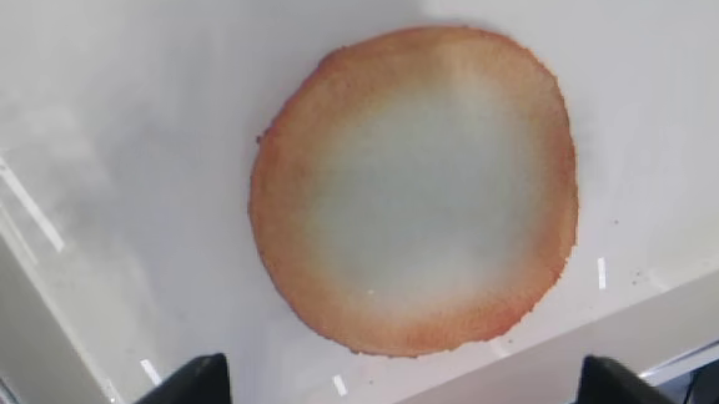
fingertip approach offset of the white tray @ [145, 79] = 5 centimeters
the white tray @ [145, 79] alignment move from the gripper's centerline = left 6 centimeters, up 5 centimeters
